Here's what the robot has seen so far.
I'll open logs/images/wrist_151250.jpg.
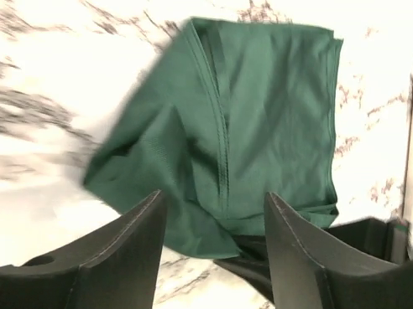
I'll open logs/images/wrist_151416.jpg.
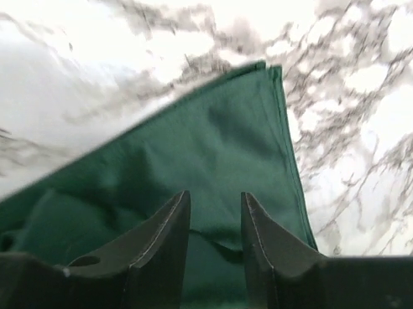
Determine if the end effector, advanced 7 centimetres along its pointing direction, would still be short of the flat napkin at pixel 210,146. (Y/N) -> N
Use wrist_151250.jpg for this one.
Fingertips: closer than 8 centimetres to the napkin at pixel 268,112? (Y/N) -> N
